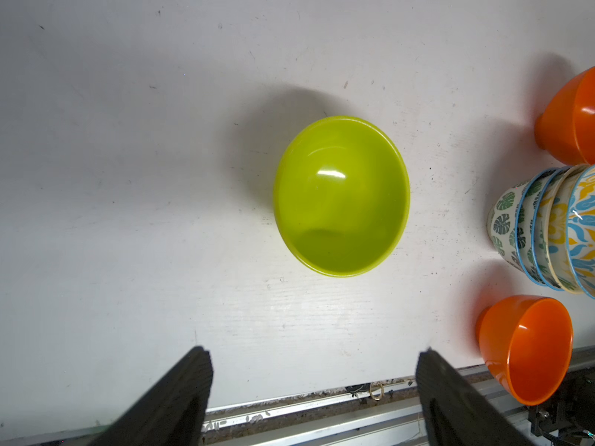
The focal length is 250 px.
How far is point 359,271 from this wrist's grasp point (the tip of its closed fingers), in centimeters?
10.2

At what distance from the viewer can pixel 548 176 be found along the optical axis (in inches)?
9.18

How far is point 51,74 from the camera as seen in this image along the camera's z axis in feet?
0.60

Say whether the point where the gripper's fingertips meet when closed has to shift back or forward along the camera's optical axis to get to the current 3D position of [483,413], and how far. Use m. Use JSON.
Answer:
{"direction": "back", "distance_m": 0.034}

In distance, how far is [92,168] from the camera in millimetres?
194

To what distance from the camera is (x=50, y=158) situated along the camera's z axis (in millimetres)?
188

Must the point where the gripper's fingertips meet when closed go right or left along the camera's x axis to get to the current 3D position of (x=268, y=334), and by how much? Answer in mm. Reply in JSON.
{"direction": "left", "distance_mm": 33}

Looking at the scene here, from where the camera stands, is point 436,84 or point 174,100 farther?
point 436,84

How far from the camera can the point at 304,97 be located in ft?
0.74

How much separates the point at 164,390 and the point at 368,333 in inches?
8.93

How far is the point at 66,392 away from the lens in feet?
0.66

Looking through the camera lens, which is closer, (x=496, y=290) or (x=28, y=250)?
(x=28, y=250)

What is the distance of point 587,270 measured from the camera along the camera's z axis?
24.3cm

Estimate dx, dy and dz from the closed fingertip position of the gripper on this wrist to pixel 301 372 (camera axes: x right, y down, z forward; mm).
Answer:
(-3, 87, 150)

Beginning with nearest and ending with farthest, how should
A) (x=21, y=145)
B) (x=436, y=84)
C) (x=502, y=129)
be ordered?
1. (x=21, y=145)
2. (x=436, y=84)
3. (x=502, y=129)

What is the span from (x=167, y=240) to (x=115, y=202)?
4.4 centimetres

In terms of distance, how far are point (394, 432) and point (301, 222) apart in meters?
0.25

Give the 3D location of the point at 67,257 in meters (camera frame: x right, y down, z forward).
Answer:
(-0.164, 0.023, 0.194)

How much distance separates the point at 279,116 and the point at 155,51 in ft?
0.33

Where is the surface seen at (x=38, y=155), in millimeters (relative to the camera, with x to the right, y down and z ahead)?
(-177, -44, 186)

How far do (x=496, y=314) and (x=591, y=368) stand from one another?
0.29 m

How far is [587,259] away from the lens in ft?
0.81

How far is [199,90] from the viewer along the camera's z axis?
0.678ft

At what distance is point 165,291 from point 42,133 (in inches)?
5.21

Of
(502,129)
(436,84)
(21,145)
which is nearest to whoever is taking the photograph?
(21,145)

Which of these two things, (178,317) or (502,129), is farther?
(502,129)

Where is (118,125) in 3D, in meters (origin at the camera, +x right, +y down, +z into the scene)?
(-0.131, -0.068, 0.196)
